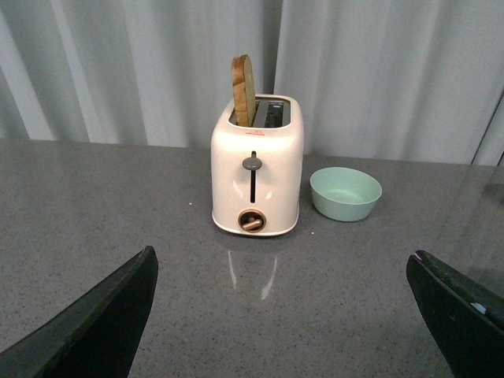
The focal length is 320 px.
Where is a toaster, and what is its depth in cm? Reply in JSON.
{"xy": [256, 159], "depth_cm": 38.6}
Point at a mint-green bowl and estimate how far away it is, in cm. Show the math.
Location: (345, 193)
Endpoints: (312, 194), (381, 194)
Apparent span = 381 − 312 = 69 px
True span ≈ 11.4 cm
Distance from the camera = focal length × true span / apparent span = 320 × 11.4 / 69 = 52.9 cm
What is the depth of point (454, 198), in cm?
59.2
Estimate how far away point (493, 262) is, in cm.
44.6
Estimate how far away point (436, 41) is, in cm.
59.2
